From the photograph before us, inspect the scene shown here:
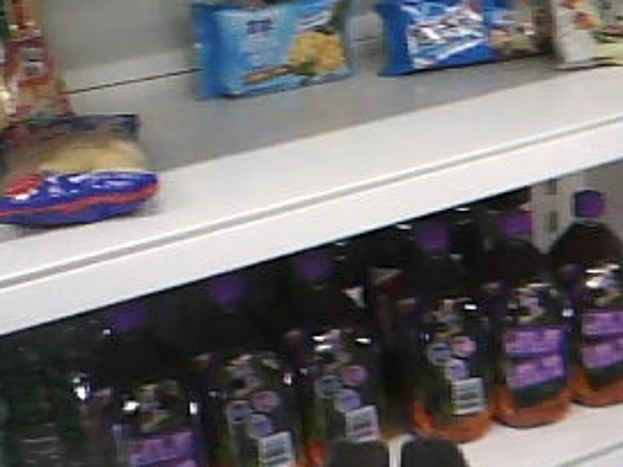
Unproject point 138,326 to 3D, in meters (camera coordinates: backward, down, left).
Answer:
(-0.945, 0.077, 0.142)

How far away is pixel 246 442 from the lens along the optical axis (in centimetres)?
93.8

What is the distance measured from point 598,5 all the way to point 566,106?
14.7cm

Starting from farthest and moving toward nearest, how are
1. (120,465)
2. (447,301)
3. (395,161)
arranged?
(447,301) > (120,465) > (395,161)

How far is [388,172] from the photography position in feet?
2.741

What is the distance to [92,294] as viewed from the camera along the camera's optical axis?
74.2cm

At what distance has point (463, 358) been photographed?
985 millimetres

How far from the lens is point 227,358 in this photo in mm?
925

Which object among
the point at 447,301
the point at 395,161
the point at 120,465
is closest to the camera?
the point at 395,161

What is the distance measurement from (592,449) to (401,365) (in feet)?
0.607

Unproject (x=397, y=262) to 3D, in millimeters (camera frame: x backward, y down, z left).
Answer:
(-1021, 26, -77)

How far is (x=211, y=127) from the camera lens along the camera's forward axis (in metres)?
0.980

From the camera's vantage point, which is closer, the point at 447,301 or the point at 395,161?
the point at 395,161

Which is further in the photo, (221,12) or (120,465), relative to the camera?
(221,12)

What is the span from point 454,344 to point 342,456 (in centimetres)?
87.9

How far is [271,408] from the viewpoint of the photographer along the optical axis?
0.940 meters

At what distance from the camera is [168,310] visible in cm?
95.4

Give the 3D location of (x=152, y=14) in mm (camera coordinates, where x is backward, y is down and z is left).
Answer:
(-1085, -206, 150)

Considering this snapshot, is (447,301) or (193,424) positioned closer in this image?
(193,424)

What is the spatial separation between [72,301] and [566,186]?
2.133 ft

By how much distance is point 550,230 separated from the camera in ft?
3.658

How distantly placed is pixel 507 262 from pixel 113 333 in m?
0.348

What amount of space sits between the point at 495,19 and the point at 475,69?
5.3cm
